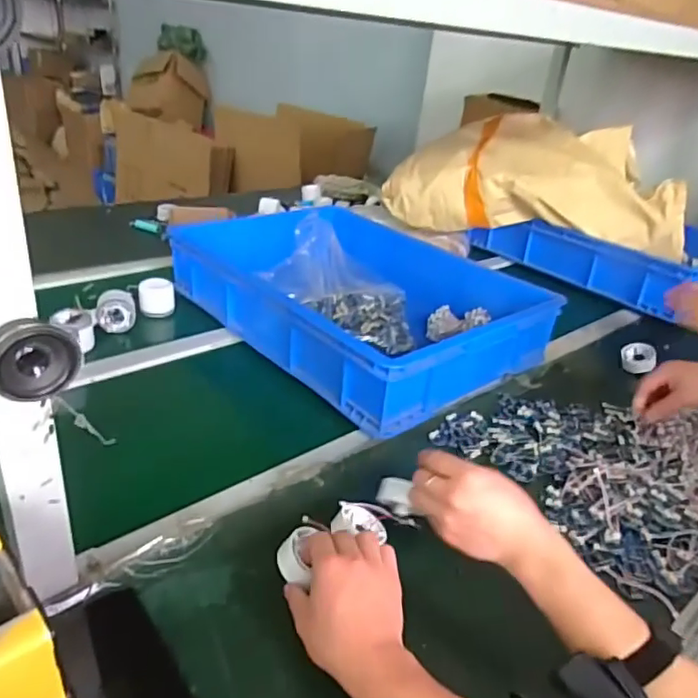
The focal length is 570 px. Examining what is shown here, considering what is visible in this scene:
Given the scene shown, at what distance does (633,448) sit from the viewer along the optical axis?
788mm

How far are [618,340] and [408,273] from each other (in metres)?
0.39

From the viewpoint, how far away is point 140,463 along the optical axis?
0.71 metres

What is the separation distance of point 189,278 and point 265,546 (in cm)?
61.3

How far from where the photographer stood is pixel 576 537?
64.6 centimetres

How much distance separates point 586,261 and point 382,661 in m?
1.07

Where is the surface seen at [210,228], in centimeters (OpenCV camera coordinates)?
(-25.0, -21.8, 103.5)

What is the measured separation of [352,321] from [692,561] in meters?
0.56

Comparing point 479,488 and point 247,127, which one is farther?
point 247,127

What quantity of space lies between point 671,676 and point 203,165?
2.69 meters

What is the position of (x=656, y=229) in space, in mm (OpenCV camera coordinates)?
(660, -255, 1229)

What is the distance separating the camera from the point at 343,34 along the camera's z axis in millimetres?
2397

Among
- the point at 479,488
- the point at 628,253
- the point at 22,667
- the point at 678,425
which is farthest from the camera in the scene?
the point at 628,253

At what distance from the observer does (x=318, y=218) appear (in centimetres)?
106.6

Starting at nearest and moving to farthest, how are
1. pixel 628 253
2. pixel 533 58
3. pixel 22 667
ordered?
pixel 22 667 → pixel 628 253 → pixel 533 58

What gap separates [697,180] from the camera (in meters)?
1.69

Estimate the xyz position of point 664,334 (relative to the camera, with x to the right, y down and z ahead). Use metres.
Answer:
(0.525, -0.024, 0.954)

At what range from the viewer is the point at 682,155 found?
5.726 ft

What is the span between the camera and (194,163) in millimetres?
2711

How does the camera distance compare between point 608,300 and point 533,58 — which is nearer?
point 608,300

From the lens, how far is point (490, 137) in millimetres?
1318

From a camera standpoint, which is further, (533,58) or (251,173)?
(251,173)

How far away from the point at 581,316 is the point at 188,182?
6.686ft
